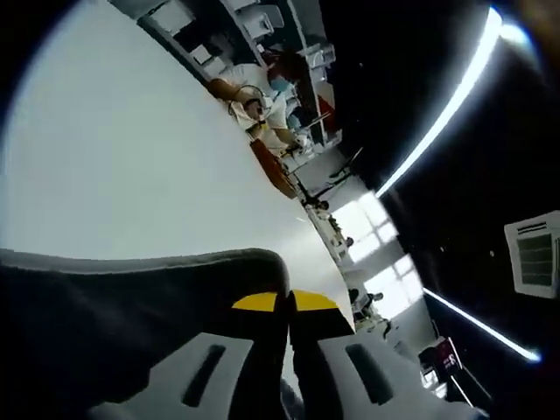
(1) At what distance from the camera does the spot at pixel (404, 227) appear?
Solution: 4.65 meters
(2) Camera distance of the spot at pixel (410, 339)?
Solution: 4.26 meters
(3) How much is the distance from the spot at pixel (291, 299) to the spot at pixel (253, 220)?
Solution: 0.24 meters
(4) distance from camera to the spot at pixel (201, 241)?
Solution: 0.17 meters
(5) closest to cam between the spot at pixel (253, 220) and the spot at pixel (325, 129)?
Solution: the spot at pixel (253, 220)
